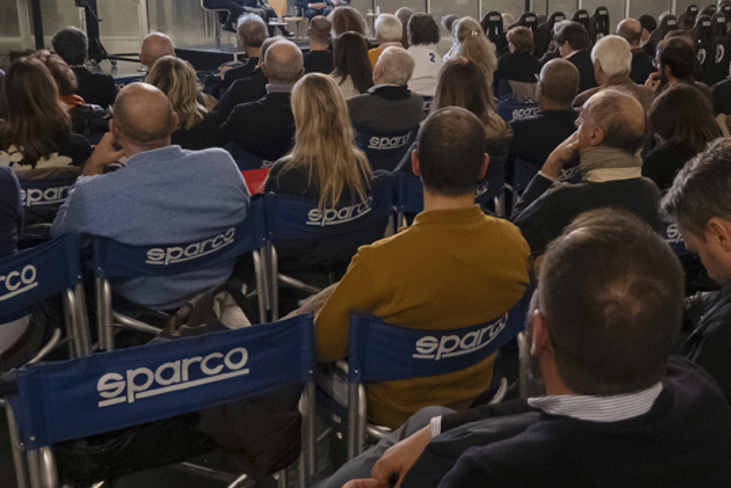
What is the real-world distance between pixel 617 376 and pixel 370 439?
1508 mm

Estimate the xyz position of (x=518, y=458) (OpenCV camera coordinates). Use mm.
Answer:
(207, 288, 1145)

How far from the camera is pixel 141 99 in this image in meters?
3.05

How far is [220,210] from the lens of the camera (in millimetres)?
3134

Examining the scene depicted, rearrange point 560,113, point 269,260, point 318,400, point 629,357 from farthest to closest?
point 560,113, point 269,260, point 318,400, point 629,357

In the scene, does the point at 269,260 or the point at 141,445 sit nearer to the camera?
the point at 141,445

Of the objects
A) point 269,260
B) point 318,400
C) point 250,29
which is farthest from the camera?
point 250,29

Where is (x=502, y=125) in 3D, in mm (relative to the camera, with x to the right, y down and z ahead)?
(740, -637, 4560)

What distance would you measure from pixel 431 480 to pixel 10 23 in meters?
16.4

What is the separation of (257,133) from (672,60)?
7.71 ft

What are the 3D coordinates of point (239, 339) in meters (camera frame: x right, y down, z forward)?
(-0.28, 0.22, 2.07)

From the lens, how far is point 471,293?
224cm

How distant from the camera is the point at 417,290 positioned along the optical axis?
2209 mm

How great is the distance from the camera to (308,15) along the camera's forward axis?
45.8ft

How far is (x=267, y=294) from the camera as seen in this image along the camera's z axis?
138 inches

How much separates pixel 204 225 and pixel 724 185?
1867 millimetres

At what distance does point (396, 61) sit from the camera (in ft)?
16.0

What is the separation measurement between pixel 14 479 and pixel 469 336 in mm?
1817

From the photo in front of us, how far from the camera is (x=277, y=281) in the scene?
3.64 meters

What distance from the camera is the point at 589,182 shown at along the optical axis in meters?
2.96

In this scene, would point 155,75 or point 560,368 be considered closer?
point 560,368

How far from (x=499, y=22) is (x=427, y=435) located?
1209 cm
